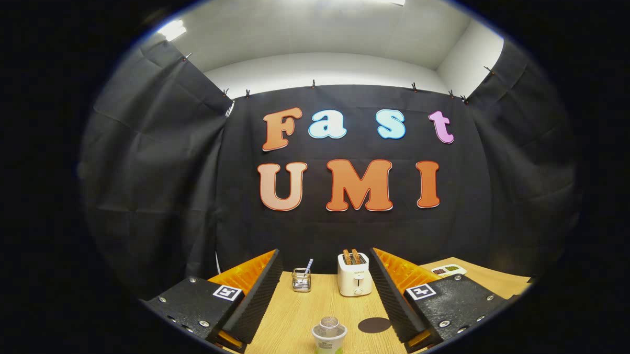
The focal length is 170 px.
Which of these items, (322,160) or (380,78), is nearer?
(322,160)

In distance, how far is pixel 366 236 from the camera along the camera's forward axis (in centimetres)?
74.7

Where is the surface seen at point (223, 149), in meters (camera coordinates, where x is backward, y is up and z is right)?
(-1.007, 0.210, -0.609)

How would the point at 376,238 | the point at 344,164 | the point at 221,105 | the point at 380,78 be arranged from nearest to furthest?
the point at 376,238, the point at 344,164, the point at 221,105, the point at 380,78

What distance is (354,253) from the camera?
610 millimetres

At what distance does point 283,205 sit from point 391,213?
0.54 meters

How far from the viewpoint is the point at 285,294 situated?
0.48 metres

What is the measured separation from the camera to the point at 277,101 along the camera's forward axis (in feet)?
3.65

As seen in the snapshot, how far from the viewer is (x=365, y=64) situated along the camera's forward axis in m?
1.33

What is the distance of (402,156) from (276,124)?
780mm

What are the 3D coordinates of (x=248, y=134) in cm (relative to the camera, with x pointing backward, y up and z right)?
(-104.0, 32.3, -44.2)

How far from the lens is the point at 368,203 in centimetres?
78.4

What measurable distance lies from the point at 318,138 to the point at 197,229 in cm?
90.3

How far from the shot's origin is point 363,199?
0.79 metres

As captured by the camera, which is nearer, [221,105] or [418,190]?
[418,190]

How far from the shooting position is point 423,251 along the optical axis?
685mm

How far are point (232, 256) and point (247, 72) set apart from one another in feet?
6.18

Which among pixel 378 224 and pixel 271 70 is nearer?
pixel 378 224

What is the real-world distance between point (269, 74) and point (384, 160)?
1.42 meters

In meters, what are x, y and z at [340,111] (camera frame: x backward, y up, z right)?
(-0.983, 0.465, 0.154)

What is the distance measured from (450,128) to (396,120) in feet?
1.40

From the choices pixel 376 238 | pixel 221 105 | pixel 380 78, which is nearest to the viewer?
pixel 376 238

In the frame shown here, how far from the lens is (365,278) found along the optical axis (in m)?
0.45
